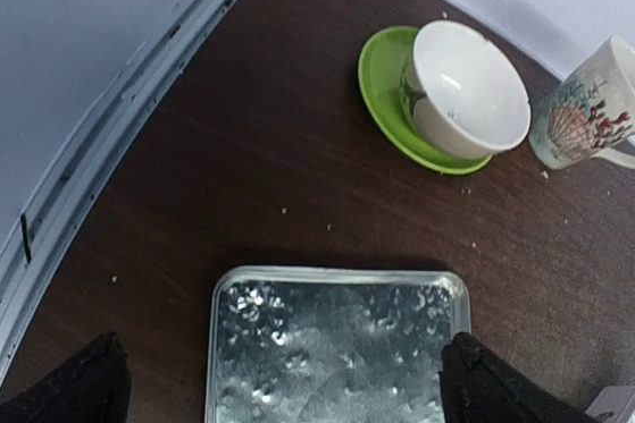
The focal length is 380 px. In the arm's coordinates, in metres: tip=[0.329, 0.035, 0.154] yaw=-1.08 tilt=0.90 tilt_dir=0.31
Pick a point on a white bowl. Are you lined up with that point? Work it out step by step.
White bowl: pixel (465, 94)
Where the gripper would land, going straight down: (231, 344)
Gap right in the image ≈ 0.192 m
Gap up in the image ≈ 0.201 m
Image right, in the arm's axes = (cos(yaw), sin(yaw)) = (cos(-1.08), sin(-1.08)) = (0.471, -0.882)
Image up, in the arm's axes = (-sin(yaw), cos(yaw)) = (0.882, 0.471)
Move = gap right · image right + gap up · image up = 0.192 · (0.471, -0.882) + 0.201 · (0.882, 0.471) = (0.268, -0.075) m
Target = tip + move = (0.329, 0.035) + (0.268, -0.075) = (0.597, -0.040) m
Distance to move = √(0.268² + (-0.075)²) = 0.278 m
Lined up (within 0.02 m)? 0.278 ≥ 0.02, so no
